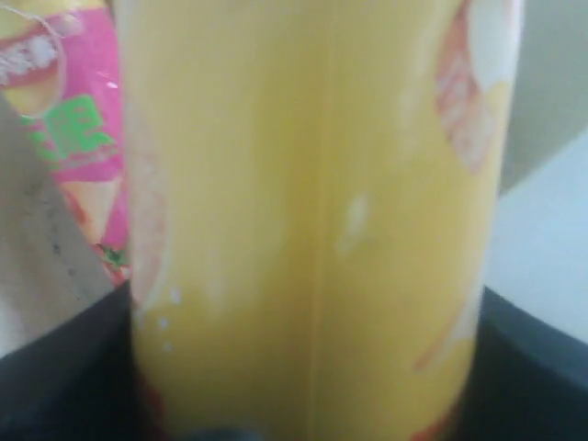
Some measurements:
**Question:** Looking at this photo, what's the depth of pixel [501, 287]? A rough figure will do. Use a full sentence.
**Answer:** From the viewpoint of this photo, pixel [501, 287] is 0.33 m away.

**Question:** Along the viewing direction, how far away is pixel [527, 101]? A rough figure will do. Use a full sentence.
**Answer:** Measured from the camera, pixel [527, 101] is 0.30 m away.

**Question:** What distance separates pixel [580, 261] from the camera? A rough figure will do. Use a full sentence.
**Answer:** The range from the camera to pixel [580, 261] is 0.33 m.

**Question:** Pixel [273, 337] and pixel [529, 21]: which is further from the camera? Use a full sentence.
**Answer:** Of the two, pixel [273, 337] and pixel [529, 21], the farther is pixel [529, 21].

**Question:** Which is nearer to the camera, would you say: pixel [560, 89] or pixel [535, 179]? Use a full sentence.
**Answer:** Depth-wise, of pixel [560, 89] and pixel [535, 179], the nearer is pixel [560, 89].

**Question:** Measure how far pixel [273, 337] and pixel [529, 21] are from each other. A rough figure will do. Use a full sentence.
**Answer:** The actual distance between pixel [273, 337] and pixel [529, 21] is close to 0.26 m.

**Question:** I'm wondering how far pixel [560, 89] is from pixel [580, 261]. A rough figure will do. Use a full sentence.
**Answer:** The distance from pixel [580, 261] to pixel [560, 89] is 0.13 m.

